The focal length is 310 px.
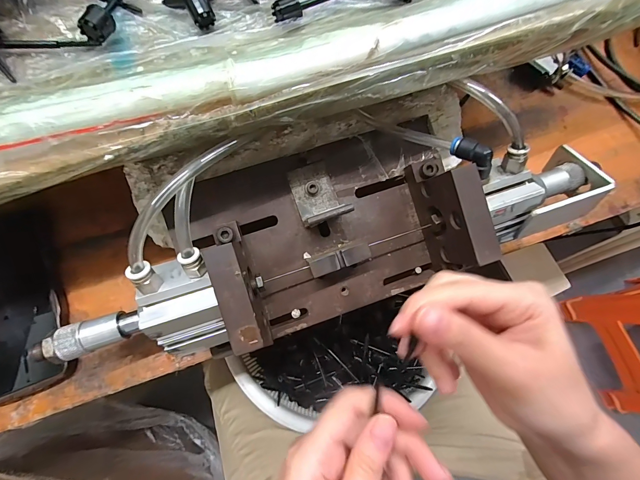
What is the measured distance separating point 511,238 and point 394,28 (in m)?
0.188

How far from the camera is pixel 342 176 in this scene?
274mm

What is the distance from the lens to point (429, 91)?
0.299m

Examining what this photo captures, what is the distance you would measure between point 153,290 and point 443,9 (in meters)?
0.255

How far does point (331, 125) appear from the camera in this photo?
287 mm

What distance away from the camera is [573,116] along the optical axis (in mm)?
363

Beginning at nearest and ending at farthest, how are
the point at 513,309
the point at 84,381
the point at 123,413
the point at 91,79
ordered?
the point at 513,309
the point at 91,79
the point at 84,381
the point at 123,413

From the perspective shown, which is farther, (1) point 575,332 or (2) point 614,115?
(1) point 575,332

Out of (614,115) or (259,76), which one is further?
(614,115)

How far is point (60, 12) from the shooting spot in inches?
7.67

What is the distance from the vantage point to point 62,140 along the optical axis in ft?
0.553

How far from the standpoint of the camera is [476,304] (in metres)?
0.164

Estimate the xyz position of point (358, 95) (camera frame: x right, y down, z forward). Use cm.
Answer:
(2.5, -9.3, 19.9)

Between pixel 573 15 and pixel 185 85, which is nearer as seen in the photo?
pixel 185 85

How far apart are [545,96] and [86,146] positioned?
0.464m

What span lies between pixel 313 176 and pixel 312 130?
0.050 metres

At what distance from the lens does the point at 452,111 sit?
30.4cm

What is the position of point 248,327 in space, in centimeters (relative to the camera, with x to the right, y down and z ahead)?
(-4.5, 5.6, 19.7)

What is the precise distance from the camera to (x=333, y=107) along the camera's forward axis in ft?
0.665

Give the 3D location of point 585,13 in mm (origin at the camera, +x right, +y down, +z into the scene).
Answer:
(179, -153, 209)

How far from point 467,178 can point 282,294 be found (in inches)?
6.74

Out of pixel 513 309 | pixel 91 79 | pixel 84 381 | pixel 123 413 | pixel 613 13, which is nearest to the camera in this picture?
pixel 513 309

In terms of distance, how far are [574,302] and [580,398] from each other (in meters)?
1.056
